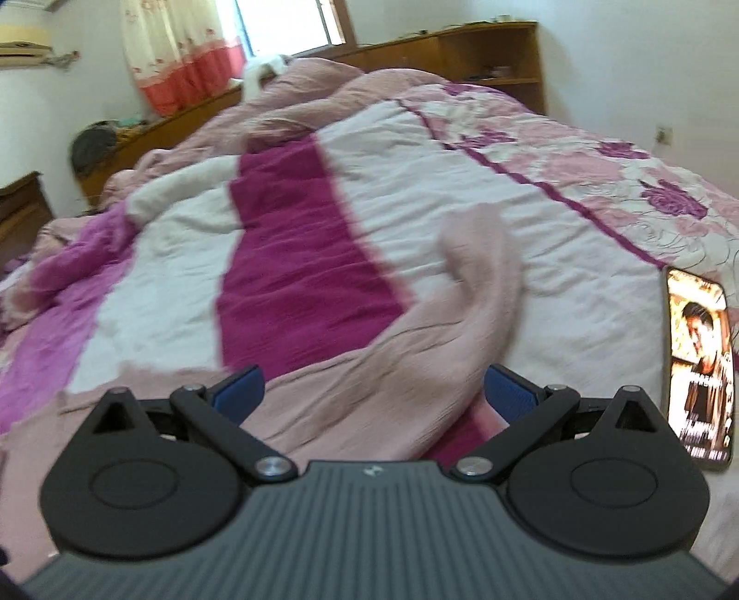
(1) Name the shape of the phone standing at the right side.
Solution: Rectangular with rounded corners
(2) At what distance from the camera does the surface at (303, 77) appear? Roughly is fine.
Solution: 90 cm.
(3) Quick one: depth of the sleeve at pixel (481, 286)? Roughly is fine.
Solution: 25 cm.
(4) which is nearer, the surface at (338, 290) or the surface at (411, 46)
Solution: The surface at (338, 290).
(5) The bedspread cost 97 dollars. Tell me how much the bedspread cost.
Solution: 97 dollars
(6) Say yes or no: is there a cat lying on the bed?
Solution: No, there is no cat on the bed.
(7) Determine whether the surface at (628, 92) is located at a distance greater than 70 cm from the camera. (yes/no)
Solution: Yes.
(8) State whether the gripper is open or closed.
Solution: The gripper is open.
